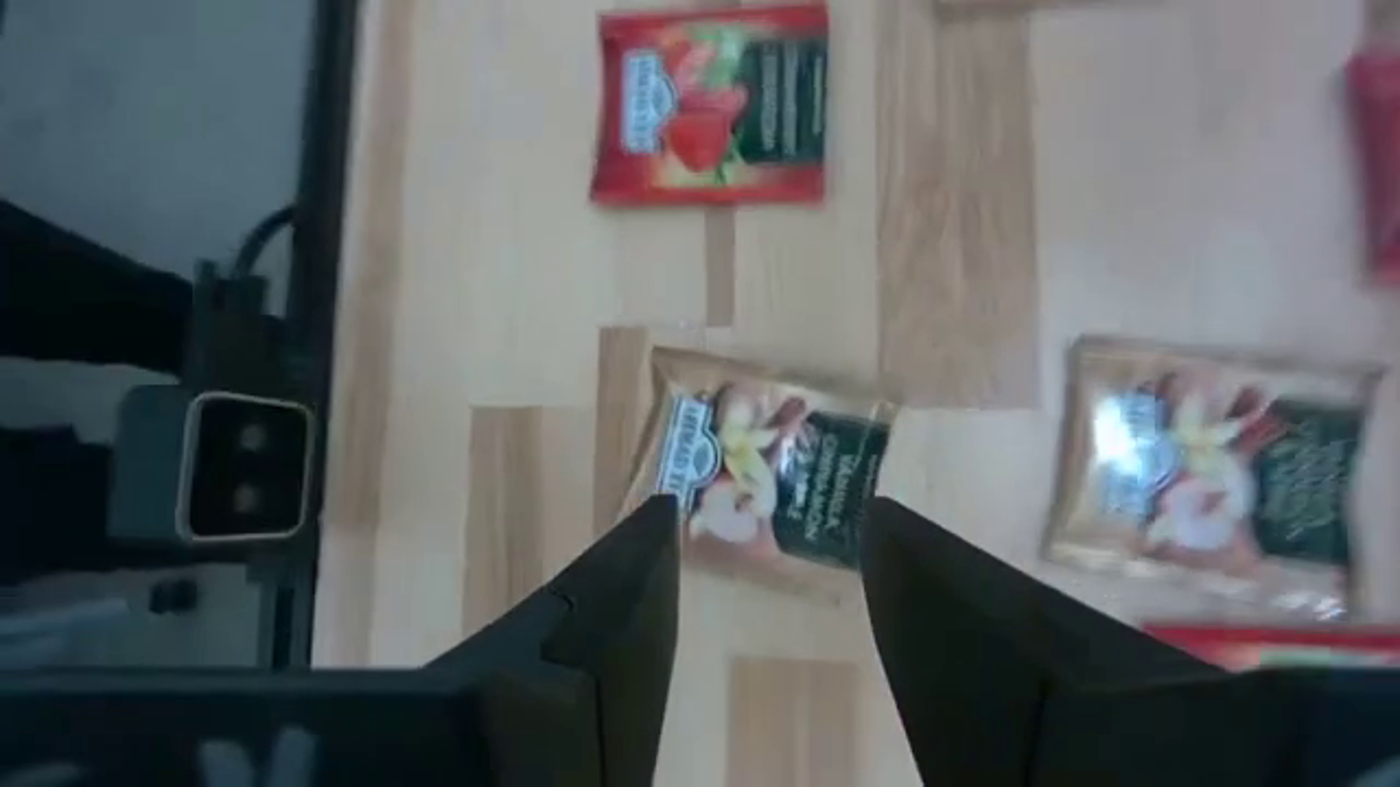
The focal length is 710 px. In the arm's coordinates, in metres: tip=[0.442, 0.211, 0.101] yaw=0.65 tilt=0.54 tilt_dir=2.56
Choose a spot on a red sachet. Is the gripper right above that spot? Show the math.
Red sachet: at (712, 106)
Spot straight below the gripper: (807, 511)
Error right in the image ≈ -0.028 m
Error up in the image ≈ 0.128 m
Image right, in the arm's axes = (cos(yaw), sin(yaw)) = (cos(0.65), sin(0.65)) = (0.796, 0.605)
Image up, in the arm's axes = (-sin(yaw), cos(yaw)) = (-0.605, 0.796)
Move = error right * image right + error up * image up = -0.028 * (0.796, 0.605) + 0.128 * (-0.605, 0.796) = (-0.100, 0.085) m
New position = tip + move = (0.442, 0.211) + (-0.100, 0.085) = (0.342, 0.296) m
Length of the move = sqrt((-0.100)^2 + 0.085^2) = 0.131 m
Lined up (within 0.02 m)? 0.131 >= 0.02, so no
